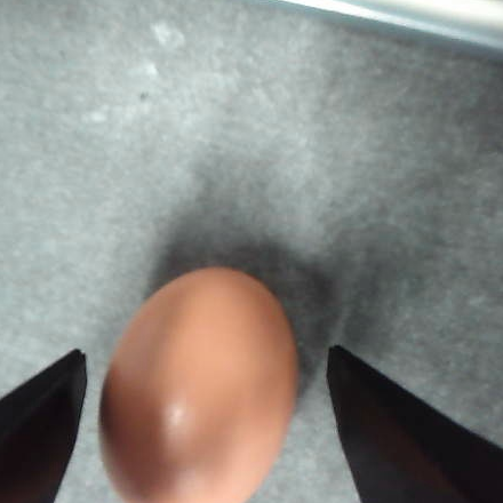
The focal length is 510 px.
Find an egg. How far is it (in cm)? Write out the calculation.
Position in the image: (199, 391)
Opposite edges: (102, 392), (295, 392)
Span in the image = 295 − 102 = 193 px
True span ≈ 4.2 cm
Distance = focal length × true span / span in the image = 510 × 4.2 / 193 = 11.1 cm
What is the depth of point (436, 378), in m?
0.129
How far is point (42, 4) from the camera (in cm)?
15.5
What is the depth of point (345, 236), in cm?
13.5
